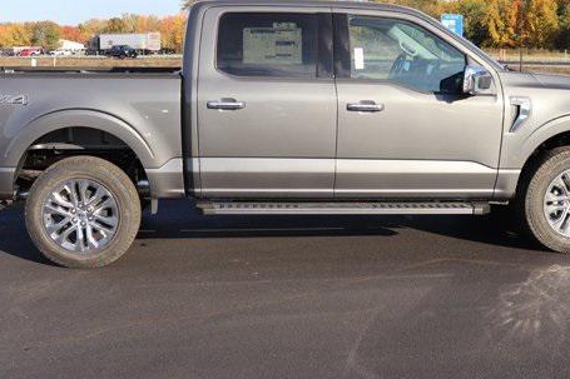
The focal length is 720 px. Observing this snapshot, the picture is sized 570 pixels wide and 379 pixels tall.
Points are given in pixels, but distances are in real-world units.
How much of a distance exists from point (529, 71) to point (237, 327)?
135 inches

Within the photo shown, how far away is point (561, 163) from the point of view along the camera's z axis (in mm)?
5843

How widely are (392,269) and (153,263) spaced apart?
1902 millimetres

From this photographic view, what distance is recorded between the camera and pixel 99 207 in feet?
18.7

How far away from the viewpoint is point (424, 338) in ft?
14.1

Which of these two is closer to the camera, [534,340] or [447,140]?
[534,340]

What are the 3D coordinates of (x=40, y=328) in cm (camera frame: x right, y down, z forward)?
(-152, 86, 453)

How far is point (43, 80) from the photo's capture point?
5514 mm

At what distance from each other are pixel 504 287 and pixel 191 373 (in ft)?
8.08

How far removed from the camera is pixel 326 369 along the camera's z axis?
3893mm

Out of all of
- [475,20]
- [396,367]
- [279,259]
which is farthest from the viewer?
[475,20]

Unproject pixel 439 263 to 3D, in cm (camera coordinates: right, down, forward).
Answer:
(122, 59, 576)

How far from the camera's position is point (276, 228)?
6875 millimetres

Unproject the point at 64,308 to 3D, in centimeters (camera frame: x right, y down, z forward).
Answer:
(-148, 80, 487)

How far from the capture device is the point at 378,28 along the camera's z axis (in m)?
5.77

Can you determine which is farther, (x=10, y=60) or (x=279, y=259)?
(x=10, y=60)

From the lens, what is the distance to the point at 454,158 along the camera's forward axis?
18.8ft

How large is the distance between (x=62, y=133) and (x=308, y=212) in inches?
81.5

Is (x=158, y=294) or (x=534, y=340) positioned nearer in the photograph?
(x=534, y=340)

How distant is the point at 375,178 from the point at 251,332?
1.86 metres

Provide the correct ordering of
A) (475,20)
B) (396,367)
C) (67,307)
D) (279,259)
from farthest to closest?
(475,20) > (279,259) > (67,307) > (396,367)

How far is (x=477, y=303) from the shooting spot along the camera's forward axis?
16.0 ft

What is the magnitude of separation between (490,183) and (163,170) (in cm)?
261
